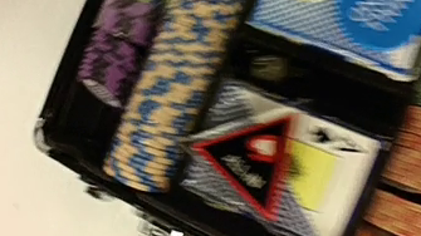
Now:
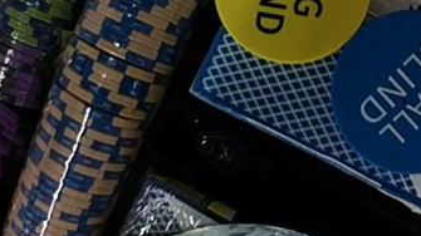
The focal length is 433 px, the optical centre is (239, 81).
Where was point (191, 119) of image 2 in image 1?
[251, 48]
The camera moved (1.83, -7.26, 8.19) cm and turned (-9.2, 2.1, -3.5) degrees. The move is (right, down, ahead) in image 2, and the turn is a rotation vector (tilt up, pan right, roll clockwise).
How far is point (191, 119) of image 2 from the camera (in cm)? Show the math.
Same point in image 1: (251, 48)
Lens distortion: small
Corrected for the turn = (251, 48) rotated by (9.2, -2.1, 3.5) degrees = (239, -23)
Parallax in y = -23 − 119 = -142 px
Pixels from centre = -23 − 81 = -104 px
Depth = (focal length × move down − pixels from centre × move ahead) / parallax = (433 × (-7.26) − (-104) × 8.19) / (-142) = (-3143.58 − (-851.76)) / (-142) = -2291.82 / (-142) = 16.1 cm
